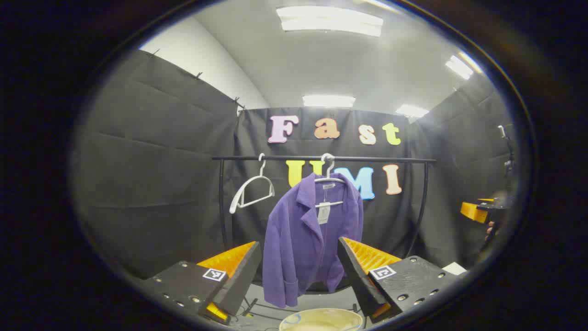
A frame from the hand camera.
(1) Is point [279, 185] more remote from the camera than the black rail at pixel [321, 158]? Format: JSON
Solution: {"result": true}
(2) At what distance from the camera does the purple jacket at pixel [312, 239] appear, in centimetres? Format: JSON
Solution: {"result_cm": 42.6}
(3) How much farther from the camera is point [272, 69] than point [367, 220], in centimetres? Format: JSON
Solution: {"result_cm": 109.4}
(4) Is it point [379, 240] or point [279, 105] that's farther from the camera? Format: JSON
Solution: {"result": "point [279, 105]"}
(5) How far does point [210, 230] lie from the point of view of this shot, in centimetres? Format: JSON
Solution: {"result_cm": 89.9}
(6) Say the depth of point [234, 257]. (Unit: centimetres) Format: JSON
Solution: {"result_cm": 9.7}
